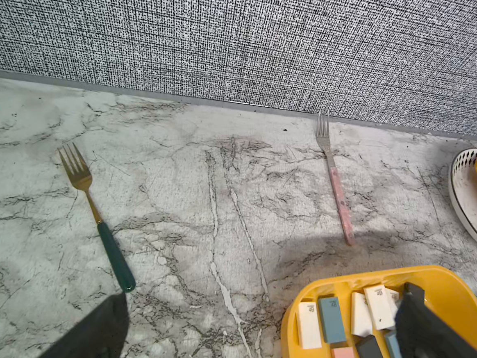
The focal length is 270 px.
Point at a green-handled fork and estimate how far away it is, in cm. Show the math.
Position in the image: (76, 168)
Endpoints: (65, 146), (133, 289)
Size in pixels = sqrt((133 - 65)^2 + (289 - 146)^2) = 158 px
Actual size: about 19.8 cm
Distance = focal length * actual size / size in pixels = 270 * 19.8 / 158 = 33.8 cm
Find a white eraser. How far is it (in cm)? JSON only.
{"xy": [360, 311], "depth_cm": 32.7}
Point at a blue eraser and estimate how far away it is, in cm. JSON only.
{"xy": [327, 303], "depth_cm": 32.0}
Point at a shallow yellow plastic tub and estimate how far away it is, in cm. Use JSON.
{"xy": [450, 299], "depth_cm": 33.7}
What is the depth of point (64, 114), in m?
0.388
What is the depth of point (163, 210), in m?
0.353
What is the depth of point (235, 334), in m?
0.305
